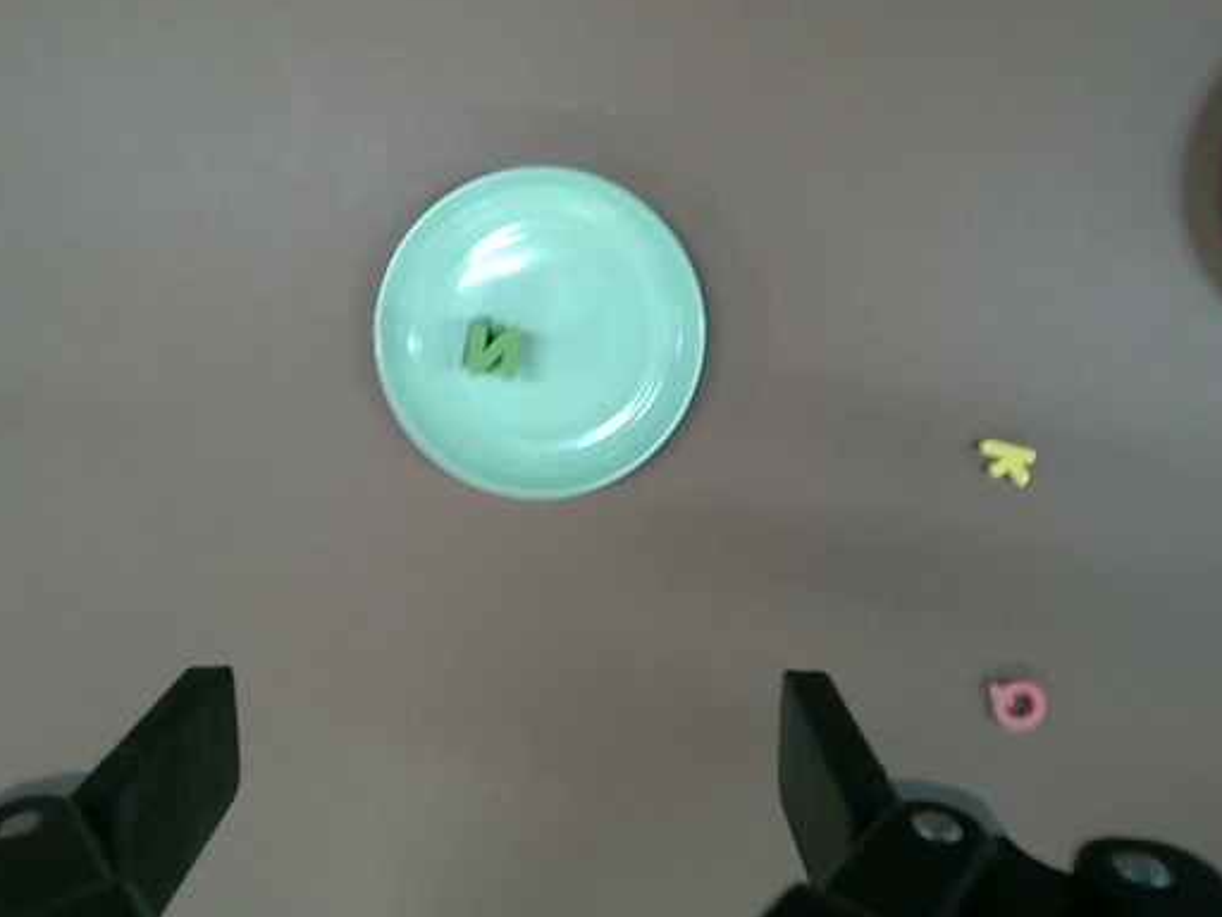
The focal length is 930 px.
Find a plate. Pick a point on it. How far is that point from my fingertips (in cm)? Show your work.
Where the fingertips would meet: pixel (508, 723), depth ≈ 16.4 cm
Plate: pixel (540, 321), depth ≈ 58.1 cm
Ahead = object depth - fingertip depth = 58.1 - 16.4 = 41.7 cm
Right of the fingertips ≈ -0.6 cm
Down from the fingertips ≈ -9.5 cm
Distance = √(ahead² + right² + down²) = √(41.7² + (-0.6)² + (-9.5)²) = 42.8 cm
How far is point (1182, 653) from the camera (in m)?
0.589
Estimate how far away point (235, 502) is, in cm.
60.4
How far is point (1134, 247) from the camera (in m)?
0.566
